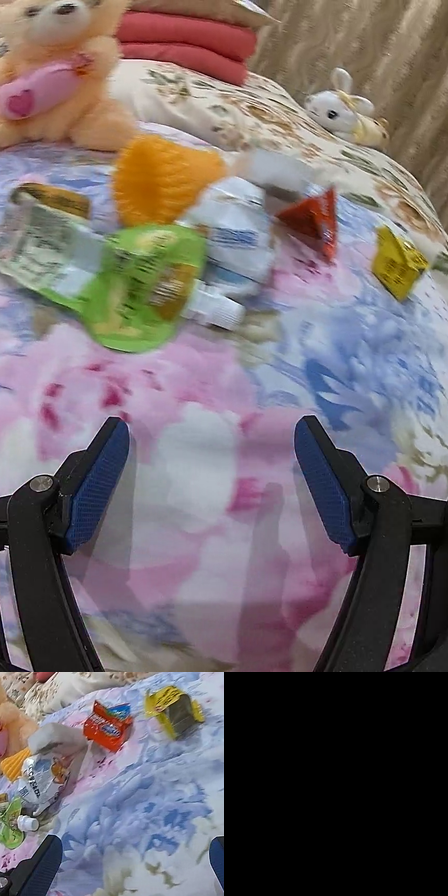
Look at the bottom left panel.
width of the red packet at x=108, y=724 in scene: 6 cm
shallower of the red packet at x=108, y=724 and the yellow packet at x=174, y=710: the yellow packet
